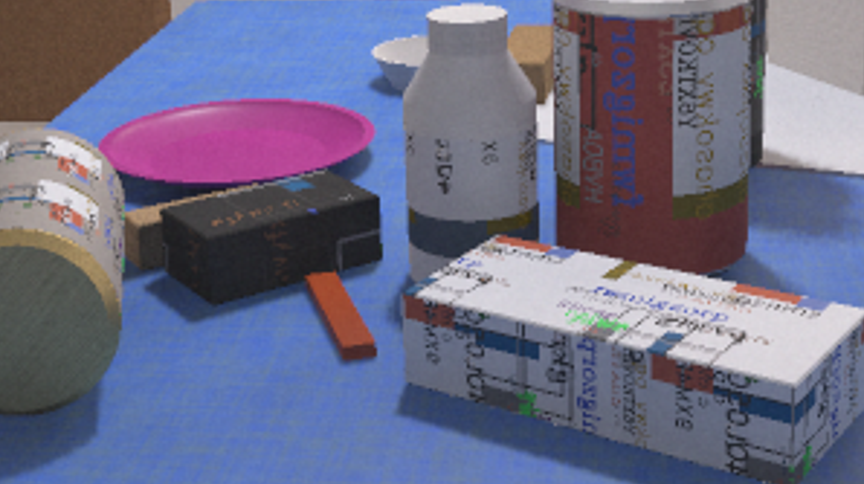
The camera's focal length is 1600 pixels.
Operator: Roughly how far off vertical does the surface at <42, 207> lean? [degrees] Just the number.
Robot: 74
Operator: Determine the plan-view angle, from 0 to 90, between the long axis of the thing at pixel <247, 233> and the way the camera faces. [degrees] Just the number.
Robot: 56
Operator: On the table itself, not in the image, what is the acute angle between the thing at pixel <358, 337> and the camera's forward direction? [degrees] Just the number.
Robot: 15
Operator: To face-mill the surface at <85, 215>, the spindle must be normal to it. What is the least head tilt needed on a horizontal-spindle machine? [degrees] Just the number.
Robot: 46
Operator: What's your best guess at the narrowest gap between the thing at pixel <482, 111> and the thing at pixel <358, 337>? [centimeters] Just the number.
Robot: 3
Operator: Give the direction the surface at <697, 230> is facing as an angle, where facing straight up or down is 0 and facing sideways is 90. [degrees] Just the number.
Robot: 90
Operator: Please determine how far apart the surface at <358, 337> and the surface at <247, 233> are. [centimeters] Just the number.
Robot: 7
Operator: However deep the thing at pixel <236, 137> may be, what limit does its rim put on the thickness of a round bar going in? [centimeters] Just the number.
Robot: 12
